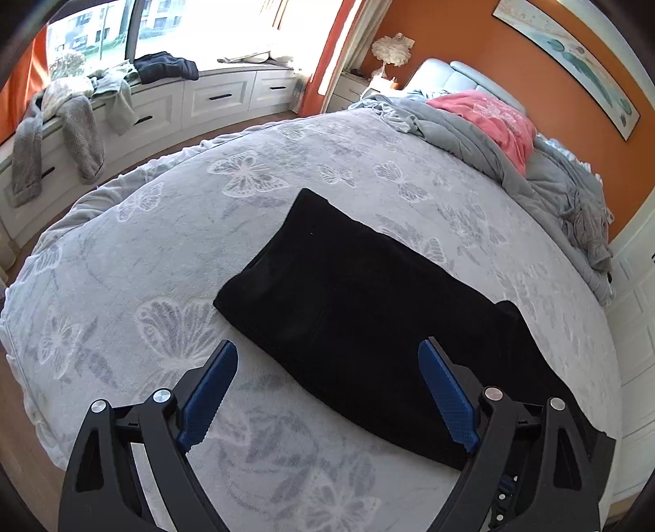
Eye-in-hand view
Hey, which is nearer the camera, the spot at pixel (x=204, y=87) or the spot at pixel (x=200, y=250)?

spot at pixel (x=200, y=250)

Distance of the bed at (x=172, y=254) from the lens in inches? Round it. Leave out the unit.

9

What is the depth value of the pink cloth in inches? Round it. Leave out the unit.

33

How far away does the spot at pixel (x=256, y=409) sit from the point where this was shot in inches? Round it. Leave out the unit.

7

